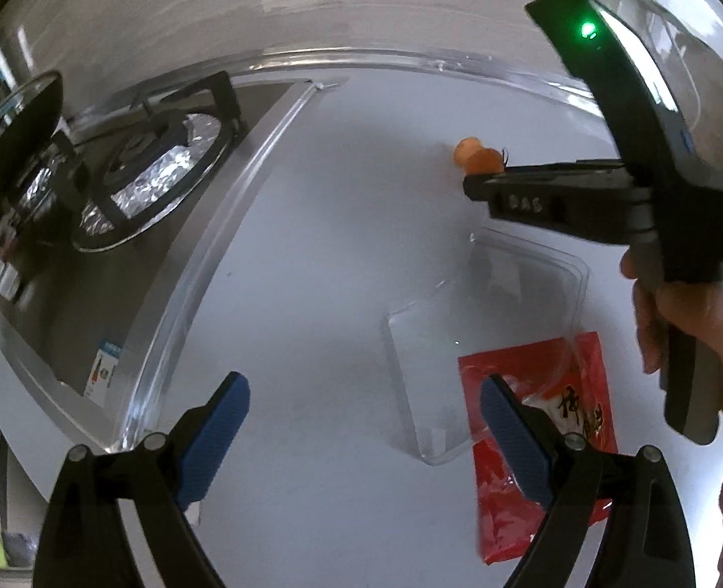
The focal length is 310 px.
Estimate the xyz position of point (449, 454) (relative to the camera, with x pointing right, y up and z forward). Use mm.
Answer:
(43, -79, 133)

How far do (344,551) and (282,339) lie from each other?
119 millimetres

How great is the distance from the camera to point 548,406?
5.41 inches

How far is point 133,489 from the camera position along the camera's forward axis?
4.6 centimetres

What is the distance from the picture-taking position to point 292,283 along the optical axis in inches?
7.21

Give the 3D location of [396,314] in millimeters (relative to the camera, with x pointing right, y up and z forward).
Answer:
(19, -11, 170)

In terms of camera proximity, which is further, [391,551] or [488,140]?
[488,140]

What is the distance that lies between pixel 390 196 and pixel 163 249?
172 mm

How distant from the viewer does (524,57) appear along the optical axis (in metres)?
0.273

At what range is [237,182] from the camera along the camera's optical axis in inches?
8.81

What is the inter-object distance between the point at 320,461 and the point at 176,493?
9.2cm

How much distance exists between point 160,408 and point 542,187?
0.726 ft

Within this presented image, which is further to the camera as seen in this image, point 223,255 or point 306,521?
point 223,255

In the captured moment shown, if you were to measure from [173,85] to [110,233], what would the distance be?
0.378 m

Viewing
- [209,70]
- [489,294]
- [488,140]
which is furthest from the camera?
[209,70]

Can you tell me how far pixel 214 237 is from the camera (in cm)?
20.3

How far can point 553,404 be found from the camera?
137 millimetres

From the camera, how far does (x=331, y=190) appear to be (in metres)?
0.219

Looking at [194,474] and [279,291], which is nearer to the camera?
[194,474]

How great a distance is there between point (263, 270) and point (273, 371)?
0.066m

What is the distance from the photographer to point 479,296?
17.3 cm

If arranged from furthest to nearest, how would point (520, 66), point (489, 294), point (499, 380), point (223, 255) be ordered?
1. point (520, 66)
2. point (223, 255)
3. point (489, 294)
4. point (499, 380)

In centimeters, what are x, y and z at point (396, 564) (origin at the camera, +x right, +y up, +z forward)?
(1.7, -13.1, 10.7)
